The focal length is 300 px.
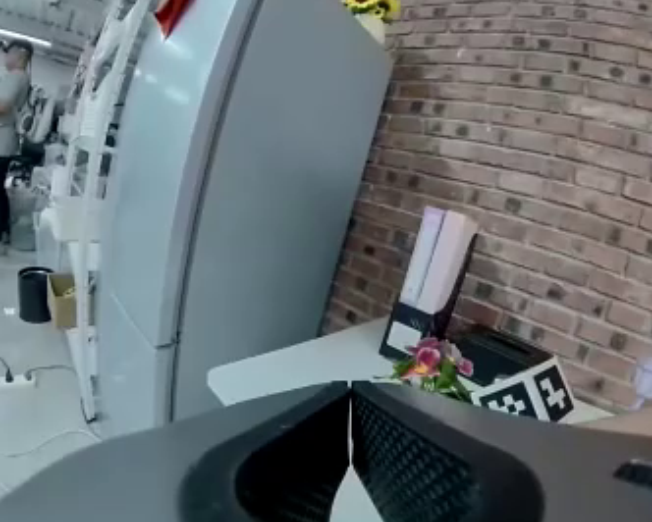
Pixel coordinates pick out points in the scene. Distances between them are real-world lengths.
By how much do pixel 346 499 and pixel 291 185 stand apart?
0.594m

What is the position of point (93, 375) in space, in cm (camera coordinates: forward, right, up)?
(96.6, -89.6, -45.8)

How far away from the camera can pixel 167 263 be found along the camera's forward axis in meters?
0.500

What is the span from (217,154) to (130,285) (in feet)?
1.206

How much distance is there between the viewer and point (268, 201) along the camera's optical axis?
633 mm

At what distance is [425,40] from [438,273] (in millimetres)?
789

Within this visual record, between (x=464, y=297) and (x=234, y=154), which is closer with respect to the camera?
(x=234, y=154)

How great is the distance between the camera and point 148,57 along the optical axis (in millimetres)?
619

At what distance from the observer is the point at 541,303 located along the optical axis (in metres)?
0.639

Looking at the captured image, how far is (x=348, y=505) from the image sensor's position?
294mm

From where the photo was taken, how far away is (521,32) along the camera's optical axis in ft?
1.967

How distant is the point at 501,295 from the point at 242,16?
0.850 m

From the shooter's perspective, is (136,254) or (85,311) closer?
(136,254)

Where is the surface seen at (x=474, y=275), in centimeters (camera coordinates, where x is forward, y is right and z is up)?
(74.3, 39.7, -4.5)

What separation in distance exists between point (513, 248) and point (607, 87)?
500 millimetres

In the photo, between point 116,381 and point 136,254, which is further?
point 116,381

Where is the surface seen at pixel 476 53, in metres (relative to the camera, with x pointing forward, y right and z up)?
(0.690, 0.443, 0.611)

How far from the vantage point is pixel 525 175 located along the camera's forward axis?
25.47 inches

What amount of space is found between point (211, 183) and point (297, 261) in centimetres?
33.5

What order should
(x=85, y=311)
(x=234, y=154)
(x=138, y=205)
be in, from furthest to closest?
(x=85, y=311), (x=138, y=205), (x=234, y=154)

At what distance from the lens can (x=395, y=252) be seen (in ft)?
2.909

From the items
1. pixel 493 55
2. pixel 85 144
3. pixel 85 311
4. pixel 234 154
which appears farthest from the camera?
pixel 85 144

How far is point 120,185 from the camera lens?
2.220 feet
